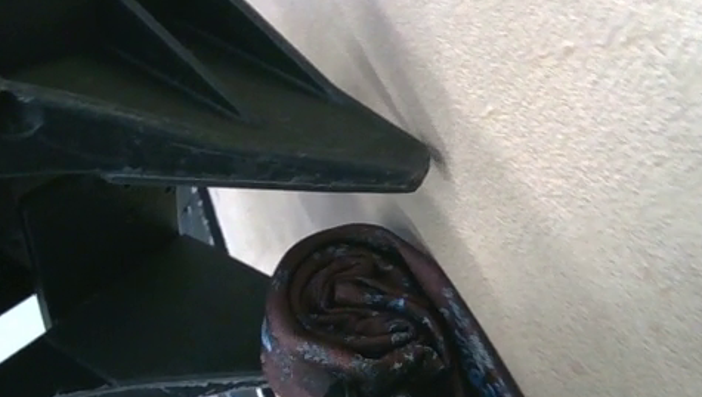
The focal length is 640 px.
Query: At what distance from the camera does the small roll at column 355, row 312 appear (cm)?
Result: 14.1 centimetres.
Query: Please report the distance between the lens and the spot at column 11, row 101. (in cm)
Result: 11.3 centimetres.
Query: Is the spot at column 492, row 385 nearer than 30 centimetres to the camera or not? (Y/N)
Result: Y.
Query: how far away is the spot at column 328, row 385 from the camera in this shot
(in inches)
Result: 5.2 inches.
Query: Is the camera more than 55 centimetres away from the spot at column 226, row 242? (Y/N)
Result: N.
